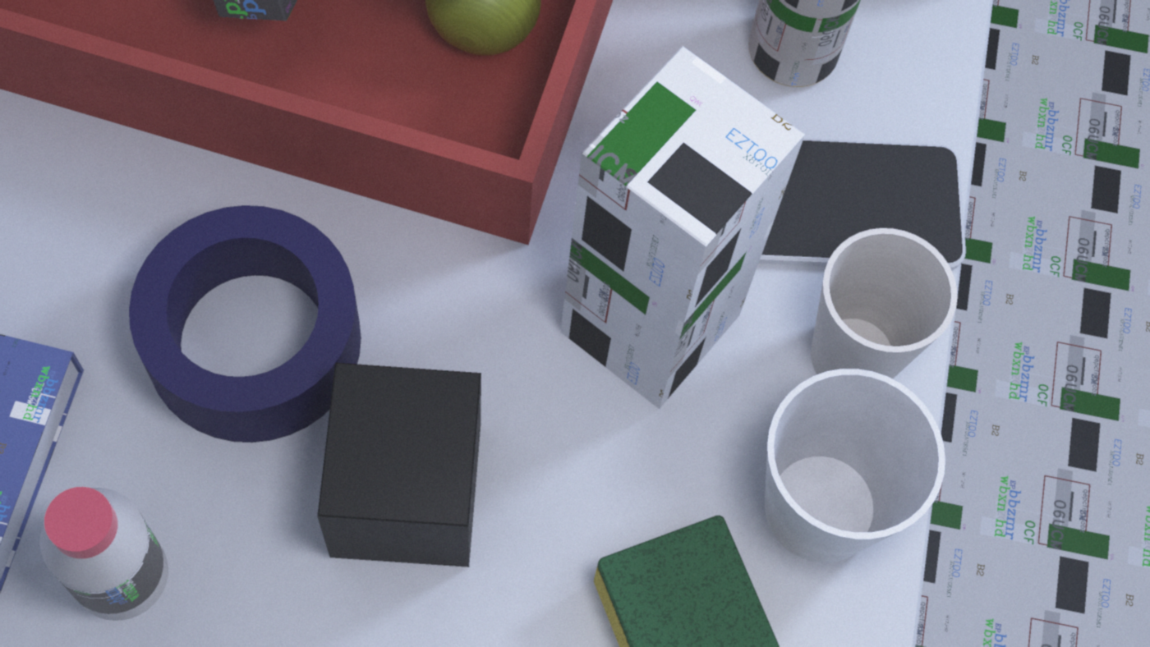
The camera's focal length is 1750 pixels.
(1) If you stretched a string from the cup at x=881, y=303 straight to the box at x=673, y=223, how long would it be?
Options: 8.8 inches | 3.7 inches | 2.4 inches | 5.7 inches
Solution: 8.8 inches
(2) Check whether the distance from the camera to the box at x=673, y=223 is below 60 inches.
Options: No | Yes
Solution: Yes
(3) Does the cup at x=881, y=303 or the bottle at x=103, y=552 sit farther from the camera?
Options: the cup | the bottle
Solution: the cup
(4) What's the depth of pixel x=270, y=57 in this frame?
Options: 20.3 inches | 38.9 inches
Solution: 38.9 inches
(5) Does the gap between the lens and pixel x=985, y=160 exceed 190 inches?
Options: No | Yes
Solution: No
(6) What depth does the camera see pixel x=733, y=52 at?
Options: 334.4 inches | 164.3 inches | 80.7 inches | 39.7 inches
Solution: 39.7 inches
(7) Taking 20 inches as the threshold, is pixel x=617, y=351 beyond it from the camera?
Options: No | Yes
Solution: Yes
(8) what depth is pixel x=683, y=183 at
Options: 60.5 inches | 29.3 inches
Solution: 29.3 inches
